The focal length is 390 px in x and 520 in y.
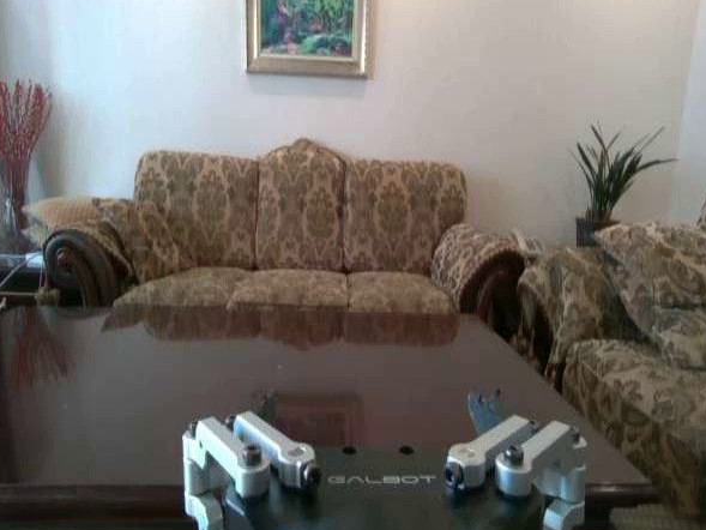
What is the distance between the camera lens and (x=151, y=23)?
2.559m

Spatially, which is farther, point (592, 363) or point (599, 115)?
point (599, 115)

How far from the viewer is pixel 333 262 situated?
2.411 m

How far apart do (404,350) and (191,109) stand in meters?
2.164

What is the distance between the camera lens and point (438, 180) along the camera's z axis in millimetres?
2436

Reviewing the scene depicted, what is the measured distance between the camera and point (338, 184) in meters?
2.453

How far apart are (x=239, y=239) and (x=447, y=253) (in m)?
1.247

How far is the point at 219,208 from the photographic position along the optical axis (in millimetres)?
2384

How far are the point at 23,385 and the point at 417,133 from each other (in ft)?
7.760

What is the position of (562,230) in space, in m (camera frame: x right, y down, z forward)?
(1.515, -0.185, 2.819)

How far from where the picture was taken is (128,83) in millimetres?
2602

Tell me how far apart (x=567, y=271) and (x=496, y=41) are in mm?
1561

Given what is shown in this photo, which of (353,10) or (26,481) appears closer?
(26,481)

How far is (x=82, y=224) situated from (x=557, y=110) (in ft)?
9.665

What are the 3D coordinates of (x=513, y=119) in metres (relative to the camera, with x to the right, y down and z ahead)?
(1.115, -0.757, 2.718)

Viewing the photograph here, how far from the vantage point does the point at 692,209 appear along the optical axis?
2639mm

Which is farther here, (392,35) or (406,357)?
(392,35)

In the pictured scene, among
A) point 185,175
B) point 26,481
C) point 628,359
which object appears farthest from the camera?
point 185,175

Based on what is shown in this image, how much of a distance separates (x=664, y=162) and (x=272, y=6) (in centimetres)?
278.0

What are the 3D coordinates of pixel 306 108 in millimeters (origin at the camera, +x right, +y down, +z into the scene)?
(-318, -799, 2668)

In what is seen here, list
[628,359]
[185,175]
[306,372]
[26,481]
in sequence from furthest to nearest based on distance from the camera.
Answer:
1. [185,175]
2. [628,359]
3. [306,372]
4. [26,481]

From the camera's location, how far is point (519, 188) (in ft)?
9.104

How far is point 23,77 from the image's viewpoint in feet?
8.438
